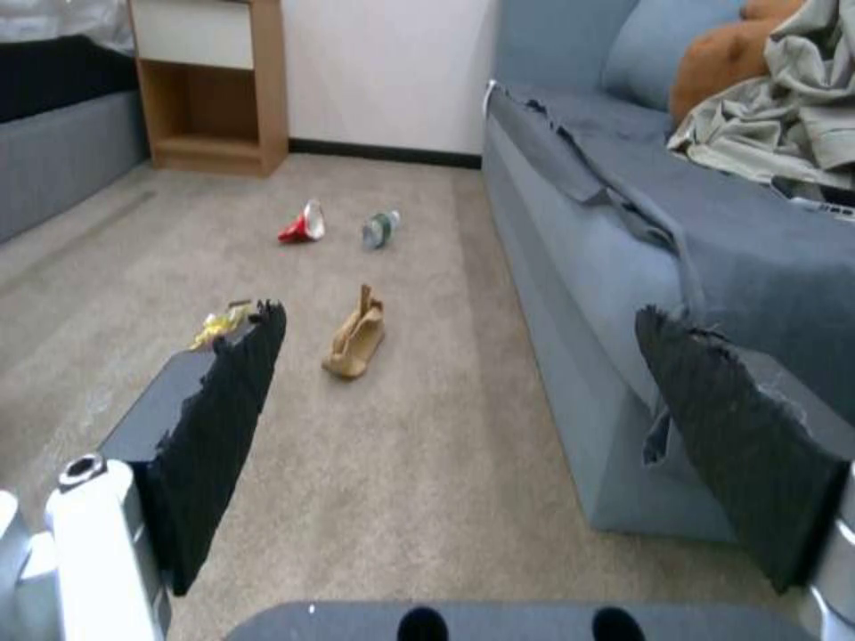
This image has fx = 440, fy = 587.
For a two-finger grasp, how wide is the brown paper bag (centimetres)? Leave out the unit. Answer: 7.5
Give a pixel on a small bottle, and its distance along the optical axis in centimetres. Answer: (380,229), 114.4 centimeters
